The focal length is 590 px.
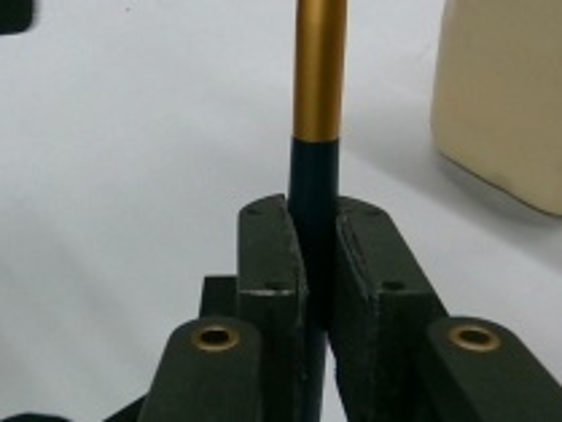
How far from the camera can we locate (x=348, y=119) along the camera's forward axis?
298mm

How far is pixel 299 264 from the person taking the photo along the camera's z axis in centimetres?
8.0

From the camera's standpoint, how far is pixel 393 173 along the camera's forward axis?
269mm

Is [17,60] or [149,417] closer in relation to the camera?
[149,417]

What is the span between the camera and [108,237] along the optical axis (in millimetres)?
256

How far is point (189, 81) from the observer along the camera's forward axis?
33.3cm

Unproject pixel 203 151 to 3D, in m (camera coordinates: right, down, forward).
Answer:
(-0.039, -0.029, 0.290)

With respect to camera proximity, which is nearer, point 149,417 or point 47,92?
point 149,417

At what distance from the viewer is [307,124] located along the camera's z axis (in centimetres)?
8.7

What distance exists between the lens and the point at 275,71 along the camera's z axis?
1.091ft

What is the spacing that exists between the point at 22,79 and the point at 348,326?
328 millimetres

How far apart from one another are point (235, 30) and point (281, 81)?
0.065 metres

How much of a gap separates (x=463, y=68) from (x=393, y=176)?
0.199 ft

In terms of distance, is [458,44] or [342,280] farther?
[458,44]

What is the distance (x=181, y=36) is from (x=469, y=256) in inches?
9.06

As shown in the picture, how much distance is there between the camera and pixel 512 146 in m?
0.229

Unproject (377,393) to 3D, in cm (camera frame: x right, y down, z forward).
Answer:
(1.3, 2.4, 7.8)

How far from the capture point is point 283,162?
280 millimetres

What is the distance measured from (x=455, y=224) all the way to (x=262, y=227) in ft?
0.571

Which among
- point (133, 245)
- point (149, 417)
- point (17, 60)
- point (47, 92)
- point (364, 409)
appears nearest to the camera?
point (149, 417)

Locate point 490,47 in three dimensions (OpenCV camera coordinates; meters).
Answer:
(0.074, -0.058, 0.211)

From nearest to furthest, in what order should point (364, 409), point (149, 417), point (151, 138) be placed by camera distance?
point (149, 417)
point (364, 409)
point (151, 138)
